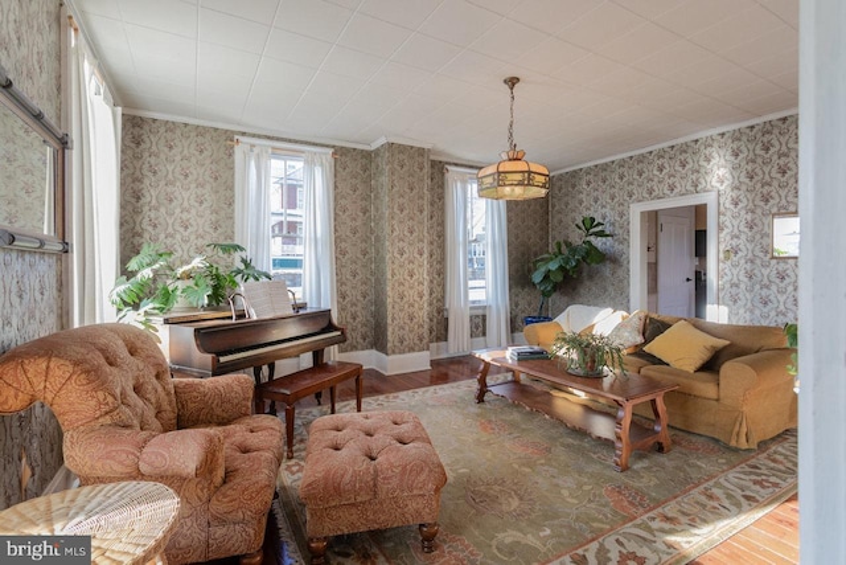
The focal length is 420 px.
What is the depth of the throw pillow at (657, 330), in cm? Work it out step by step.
Opposite edges: (644, 344), (671, 323)
Actual size ≈ 30.9 cm
Size in pixels = √((671 − 644)² + (344 − 323)²) = 34 px
Depth = focal length × actual size ÷ size in pixels = 420 × 30.9 ÷ 34 = 381.7 cm
